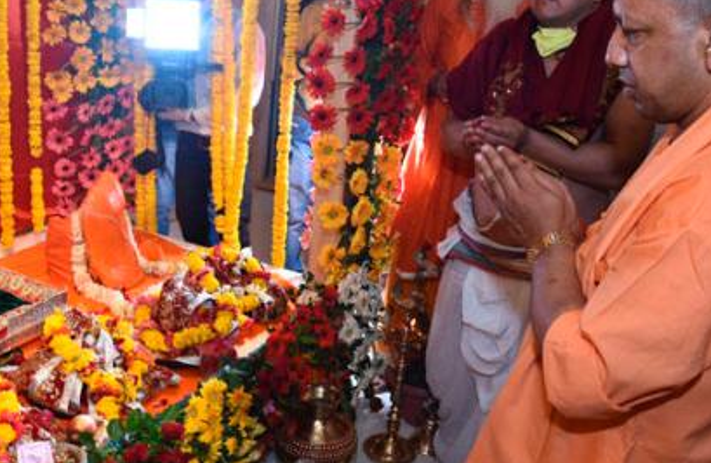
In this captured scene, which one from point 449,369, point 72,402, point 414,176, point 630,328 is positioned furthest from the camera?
point 414,176

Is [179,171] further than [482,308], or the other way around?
[179,171]

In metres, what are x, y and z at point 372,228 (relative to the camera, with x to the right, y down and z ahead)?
(0.09, -0.02, 3.99)

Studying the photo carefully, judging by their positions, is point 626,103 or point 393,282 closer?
point 626,103

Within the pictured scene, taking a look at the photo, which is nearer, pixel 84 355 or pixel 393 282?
pixel 84 355

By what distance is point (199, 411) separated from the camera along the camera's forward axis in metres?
2.64

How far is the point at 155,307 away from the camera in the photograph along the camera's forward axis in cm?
336

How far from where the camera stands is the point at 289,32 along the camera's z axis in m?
3.89

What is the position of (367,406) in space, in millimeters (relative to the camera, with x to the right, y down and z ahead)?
(57, 868, 3832)

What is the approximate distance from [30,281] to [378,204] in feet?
5.74

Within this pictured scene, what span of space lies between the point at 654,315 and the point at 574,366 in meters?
0.18

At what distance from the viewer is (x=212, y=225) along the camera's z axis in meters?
4.93

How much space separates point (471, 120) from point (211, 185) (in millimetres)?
2204

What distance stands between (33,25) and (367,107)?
73.0 inches

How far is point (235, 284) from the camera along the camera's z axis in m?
3.70

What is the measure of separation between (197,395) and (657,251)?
180 cm

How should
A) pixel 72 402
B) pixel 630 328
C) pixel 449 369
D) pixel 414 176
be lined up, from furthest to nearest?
pixel 414 176 > pixel 449 369 > pixel 72 402 > pixel 630 328

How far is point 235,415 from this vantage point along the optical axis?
2.83 metres

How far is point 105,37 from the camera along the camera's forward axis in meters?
4.29

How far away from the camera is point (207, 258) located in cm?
379

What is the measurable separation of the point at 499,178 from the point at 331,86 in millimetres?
1956

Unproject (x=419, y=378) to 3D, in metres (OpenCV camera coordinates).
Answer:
(0.33, 0.75, 3.96)

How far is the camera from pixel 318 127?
3.67m
